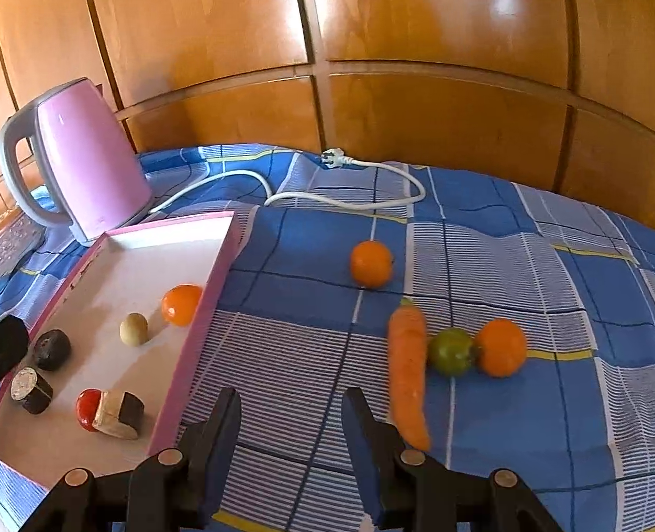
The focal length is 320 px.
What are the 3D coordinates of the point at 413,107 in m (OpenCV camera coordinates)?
(0.128, -0.230, 0.415)

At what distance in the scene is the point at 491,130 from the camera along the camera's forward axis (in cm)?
40.4

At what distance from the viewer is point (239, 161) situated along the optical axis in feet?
1.628

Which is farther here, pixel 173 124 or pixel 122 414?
pixel 173 124

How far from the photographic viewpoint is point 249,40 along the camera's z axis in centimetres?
38.6

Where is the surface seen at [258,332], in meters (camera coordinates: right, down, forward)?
(-0.052, 0.051, 0.239)

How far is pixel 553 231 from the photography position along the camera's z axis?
327 mm

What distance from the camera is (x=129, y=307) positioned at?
0.263m

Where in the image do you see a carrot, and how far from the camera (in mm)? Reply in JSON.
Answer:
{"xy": [409, 368], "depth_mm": 186}

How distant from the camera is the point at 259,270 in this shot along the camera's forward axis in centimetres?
29.6

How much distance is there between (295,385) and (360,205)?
200mm

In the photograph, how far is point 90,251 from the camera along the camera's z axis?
0.309 meters

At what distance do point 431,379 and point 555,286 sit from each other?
169mm

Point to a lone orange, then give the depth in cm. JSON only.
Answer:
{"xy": [371, 264], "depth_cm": 25.8}

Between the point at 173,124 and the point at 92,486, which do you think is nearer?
the point at 92,486

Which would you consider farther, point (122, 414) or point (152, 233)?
point (152, 233)

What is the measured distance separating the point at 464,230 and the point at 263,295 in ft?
0.713

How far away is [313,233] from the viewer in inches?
12.93

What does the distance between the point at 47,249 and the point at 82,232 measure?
0.161m

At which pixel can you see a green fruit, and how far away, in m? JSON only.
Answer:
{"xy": [452, 351], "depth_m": 0.189}
